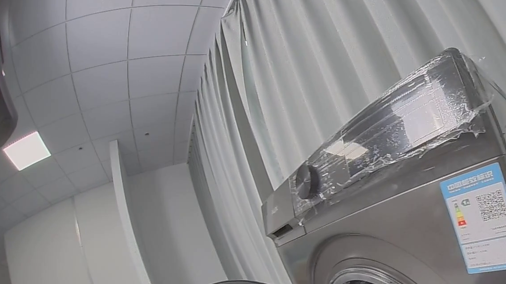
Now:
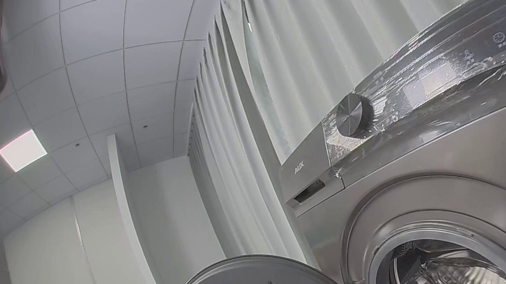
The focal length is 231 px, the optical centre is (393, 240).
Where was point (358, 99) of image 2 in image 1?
[308, 171]
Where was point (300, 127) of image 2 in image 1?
[291, 155]
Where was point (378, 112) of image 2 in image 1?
[323, 183]
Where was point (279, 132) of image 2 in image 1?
[272, 156]
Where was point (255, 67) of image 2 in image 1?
[251, 90]
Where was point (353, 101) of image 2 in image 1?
[305, 171]
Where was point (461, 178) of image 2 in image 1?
[380, 240]
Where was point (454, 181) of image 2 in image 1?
[376, 241]
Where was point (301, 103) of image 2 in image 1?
[292, 129]
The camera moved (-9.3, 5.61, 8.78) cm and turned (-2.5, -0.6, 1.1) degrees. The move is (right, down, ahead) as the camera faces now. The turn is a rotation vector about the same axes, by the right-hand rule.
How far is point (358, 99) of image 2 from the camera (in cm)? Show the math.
Match in image 1: (308, 171)
Lens distortion: too large to triangulate
Depth by eye ≈ 27.0 cm
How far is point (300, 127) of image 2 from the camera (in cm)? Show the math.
Match in image 1: (291, 155)
Lens distortion: too large to triangulate
Depth by eye ≈ 115.7 cm
